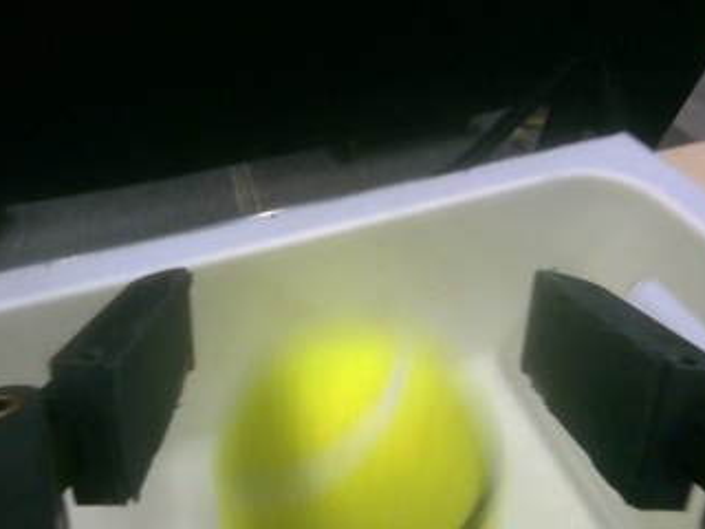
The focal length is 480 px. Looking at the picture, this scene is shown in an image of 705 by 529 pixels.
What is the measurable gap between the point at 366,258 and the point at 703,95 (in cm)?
218.2

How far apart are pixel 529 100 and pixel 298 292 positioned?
4.342 ft

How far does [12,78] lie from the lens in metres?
0.816

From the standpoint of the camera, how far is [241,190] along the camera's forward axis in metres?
1.292

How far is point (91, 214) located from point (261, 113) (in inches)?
21.66

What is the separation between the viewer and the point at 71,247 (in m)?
1.126

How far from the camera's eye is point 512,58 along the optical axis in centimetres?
116.9

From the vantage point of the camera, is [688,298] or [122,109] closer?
[688,298]

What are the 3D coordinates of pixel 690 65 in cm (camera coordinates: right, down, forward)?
(71.3, -42.3, 106.9)

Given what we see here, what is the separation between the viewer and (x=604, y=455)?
7.9cm

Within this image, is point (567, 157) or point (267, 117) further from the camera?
point (267, 117)

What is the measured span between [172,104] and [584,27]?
0.981 metres

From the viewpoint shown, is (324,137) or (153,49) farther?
(324,137)

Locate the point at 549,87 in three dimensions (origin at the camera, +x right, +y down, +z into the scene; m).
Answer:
(0.506, -0.459, 1.276)

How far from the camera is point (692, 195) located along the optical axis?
312 mm

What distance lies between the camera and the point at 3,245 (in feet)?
3.665

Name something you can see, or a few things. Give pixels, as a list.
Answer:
- tennis ball (355, 433)

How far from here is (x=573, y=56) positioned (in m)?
1.231
